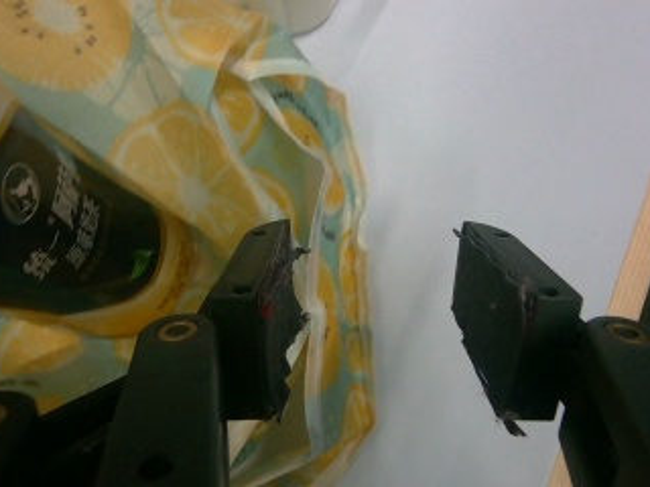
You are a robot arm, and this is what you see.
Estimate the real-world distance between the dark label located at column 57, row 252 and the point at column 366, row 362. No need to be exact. ~11 cm
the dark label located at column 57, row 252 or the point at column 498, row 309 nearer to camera Going with the point at column 498, row 309.
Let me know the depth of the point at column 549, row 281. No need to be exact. It's roughly 8 cm from the lens.
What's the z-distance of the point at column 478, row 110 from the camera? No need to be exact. Approximately 20 cm.
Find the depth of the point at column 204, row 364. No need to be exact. 6 cm, roughly.
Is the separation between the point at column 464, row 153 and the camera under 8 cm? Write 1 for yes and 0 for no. 0
